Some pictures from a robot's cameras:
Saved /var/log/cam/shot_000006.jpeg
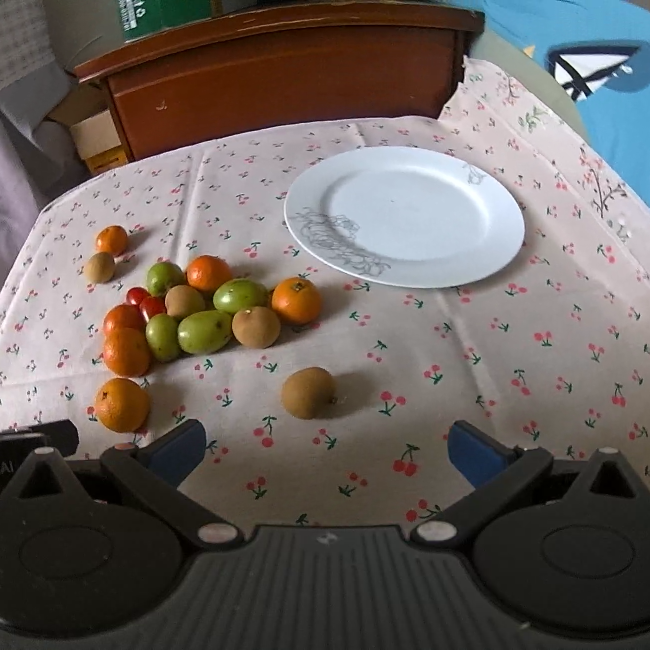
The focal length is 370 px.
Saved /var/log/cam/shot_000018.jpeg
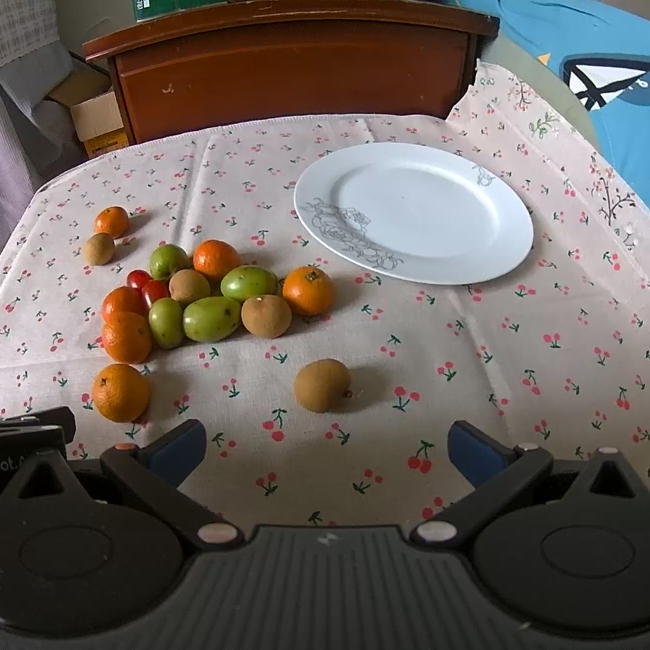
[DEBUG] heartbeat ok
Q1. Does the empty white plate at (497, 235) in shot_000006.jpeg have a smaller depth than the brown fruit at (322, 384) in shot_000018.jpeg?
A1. No.

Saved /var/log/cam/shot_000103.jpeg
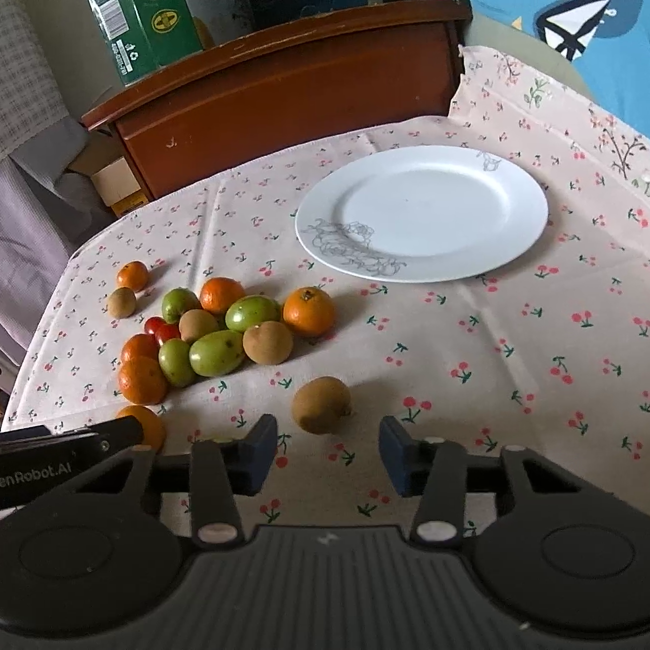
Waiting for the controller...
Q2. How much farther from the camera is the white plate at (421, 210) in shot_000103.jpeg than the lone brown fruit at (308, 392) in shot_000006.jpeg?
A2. 0.094 m.

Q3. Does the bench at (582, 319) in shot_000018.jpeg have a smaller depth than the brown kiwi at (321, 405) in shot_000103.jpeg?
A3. No.

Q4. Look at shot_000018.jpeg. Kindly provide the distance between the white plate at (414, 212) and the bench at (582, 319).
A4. Approx. 0.163 m.

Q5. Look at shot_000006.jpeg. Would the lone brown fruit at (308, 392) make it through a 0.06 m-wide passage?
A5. Yes.

